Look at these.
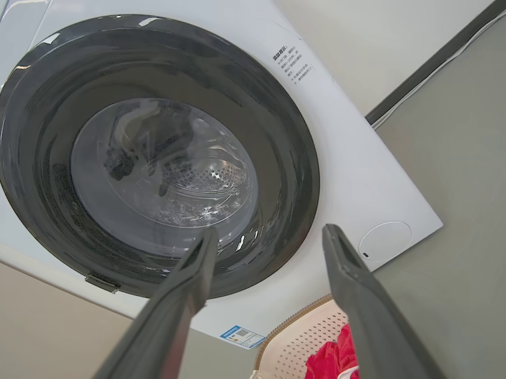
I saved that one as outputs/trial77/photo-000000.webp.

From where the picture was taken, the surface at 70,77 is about 31 centimetres away.
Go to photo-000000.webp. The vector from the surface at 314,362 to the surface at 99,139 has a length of 52 centimetres.
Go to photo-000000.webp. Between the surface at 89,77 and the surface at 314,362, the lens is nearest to the surface at 89,77.
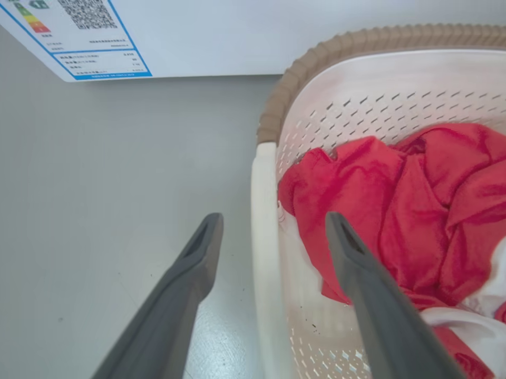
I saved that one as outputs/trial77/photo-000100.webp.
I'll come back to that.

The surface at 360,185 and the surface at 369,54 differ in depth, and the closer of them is the surface at 369,54.
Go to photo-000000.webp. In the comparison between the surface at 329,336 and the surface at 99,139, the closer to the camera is the surface at 99,139.
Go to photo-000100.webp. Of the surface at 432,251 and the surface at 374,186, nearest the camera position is the surface at 432,251.
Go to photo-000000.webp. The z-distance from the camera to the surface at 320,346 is 46 centimetres.
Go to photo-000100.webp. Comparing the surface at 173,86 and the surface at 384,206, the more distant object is the surface at 173,86.
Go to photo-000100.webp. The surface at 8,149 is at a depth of 27 centimetres.
